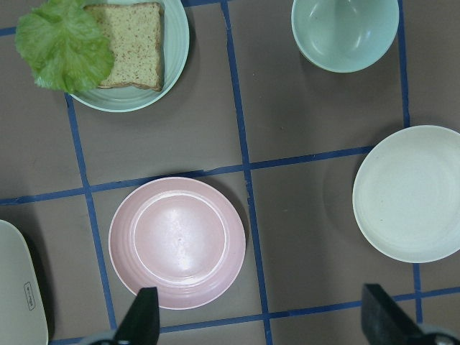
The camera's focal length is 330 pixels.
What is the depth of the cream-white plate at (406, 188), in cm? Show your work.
Actual size ~ 19.8 cm
Edges: (406, 129), (406, 261)
Size in pixels = 261 - 129 = 132 px
Depth = focal length * actual size / size in pixels = 330 * 19.8 / 132 = 49.5 cm
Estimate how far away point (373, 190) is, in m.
0.500
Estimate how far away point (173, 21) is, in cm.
46.6
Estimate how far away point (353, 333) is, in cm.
53.6
